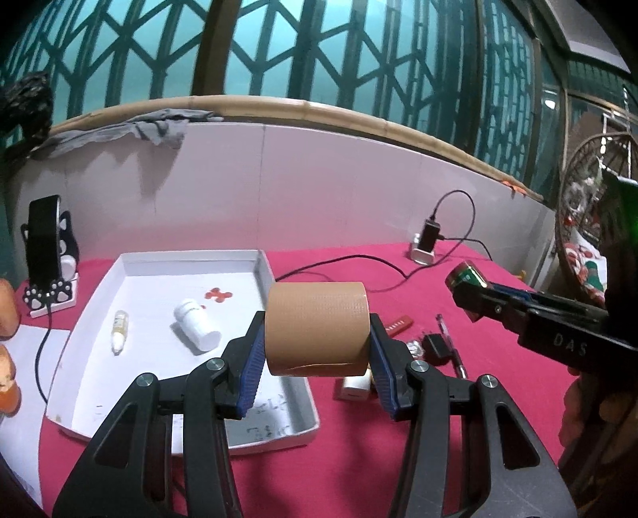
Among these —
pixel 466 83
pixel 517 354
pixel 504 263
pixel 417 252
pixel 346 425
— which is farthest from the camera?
pixel 504 263

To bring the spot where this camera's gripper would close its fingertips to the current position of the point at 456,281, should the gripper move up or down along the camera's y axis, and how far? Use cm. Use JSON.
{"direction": "up", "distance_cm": 2.0}

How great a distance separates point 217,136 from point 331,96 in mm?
420

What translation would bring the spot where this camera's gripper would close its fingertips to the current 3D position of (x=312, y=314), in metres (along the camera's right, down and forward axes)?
(-0.002, -0.011, -0.021)

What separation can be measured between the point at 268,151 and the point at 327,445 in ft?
1.430

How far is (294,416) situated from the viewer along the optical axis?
19.7cm

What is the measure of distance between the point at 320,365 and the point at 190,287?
0.304 metres

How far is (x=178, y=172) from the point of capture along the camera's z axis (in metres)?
0.353

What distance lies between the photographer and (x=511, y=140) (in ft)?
3.413

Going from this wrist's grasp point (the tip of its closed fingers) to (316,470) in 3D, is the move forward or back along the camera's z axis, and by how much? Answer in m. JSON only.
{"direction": "forward", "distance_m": 0.023}

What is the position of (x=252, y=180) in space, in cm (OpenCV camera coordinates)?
(-11.4, -14.5, 41.5)

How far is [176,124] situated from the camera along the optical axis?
0.305 meters

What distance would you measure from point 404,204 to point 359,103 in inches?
14.05

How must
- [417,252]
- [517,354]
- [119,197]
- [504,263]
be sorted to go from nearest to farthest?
[517,354]
[119,197]
[417,252]
[504,263]

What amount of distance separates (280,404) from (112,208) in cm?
41.9

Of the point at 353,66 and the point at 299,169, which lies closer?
the point at 299,169

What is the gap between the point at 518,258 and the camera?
120.6 cm

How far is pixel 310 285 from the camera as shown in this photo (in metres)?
0.123

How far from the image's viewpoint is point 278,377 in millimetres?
236

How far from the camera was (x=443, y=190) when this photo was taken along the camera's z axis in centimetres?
62.0

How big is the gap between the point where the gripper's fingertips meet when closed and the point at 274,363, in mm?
33

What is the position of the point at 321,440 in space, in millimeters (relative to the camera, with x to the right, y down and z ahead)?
(5, 164, 182)

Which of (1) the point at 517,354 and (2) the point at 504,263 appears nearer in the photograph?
(1) the point at 517,354

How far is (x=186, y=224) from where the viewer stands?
1.314 feet

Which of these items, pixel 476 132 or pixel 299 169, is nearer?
pixel 299 169

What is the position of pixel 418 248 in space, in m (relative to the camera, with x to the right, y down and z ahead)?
(0.237, -0.030, 0.537)

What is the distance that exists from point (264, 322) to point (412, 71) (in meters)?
0.960
